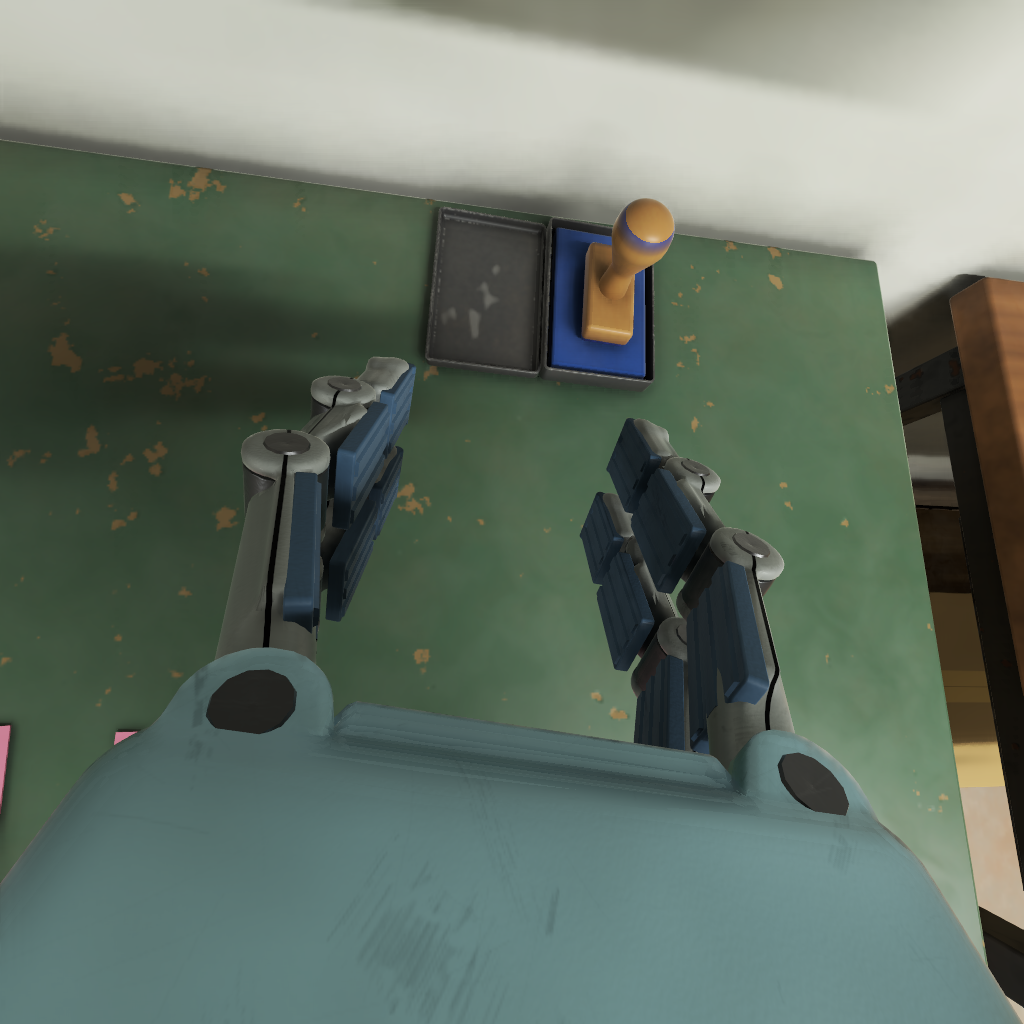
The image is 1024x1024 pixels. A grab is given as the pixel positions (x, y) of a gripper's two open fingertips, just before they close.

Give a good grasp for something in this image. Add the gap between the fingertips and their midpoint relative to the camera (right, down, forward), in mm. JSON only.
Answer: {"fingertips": [[582, 212], [669, 306]], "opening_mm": 71, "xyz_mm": [63, -140, 272]}

